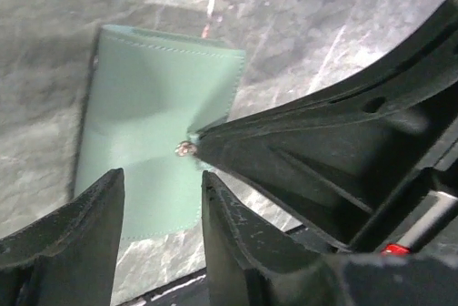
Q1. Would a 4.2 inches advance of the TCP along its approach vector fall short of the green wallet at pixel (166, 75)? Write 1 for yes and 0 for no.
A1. 0

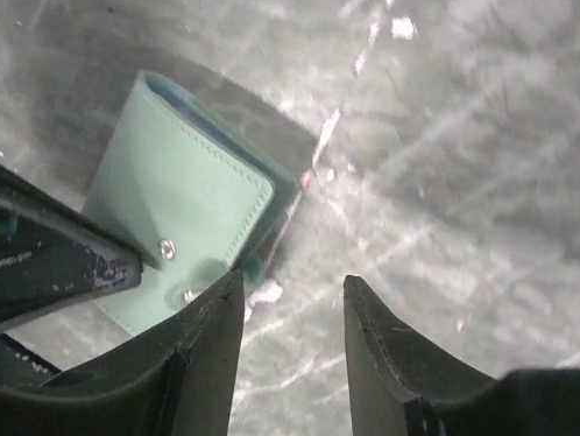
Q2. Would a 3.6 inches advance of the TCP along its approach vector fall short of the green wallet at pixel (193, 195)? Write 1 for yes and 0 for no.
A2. 0

